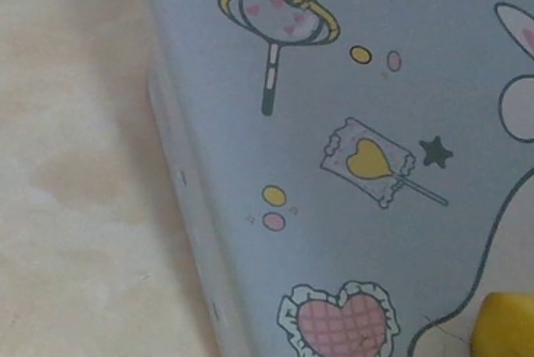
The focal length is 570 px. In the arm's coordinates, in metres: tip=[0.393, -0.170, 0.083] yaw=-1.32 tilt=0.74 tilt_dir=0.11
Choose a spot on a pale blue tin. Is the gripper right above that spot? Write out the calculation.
Pale blue tin: pixel (428, 168)
Where the gripper would land: (156, 303)
Offset right in the image ≈ 0.040 m
Offset up in the image ≈ 0.025 m
Image right, in the arm's axes = (cos(yaw), sin(yaw)) = (cos(-1.32), sin(-1.32)) = (0.248, -0.969)
Image up, in the arm's axes = (-sin(yaw), cos(yaw)) = (0.969, 0.248)
Move = offset right × image right + offset up × image up = 0.040 × (0.248, -0.969) + 0.025 × (0.969, 0.248) = (0.034, -0.033) m
Target = tip + move = (0.393, -0.170) + (0.034, -0.033) = (0.427, -0.203) m
Distance to move = √(0.034² + (-0.033)²) = 0.047 m
Lined up (within 0.02 m)? 0.047 ≥ 0.02, so no
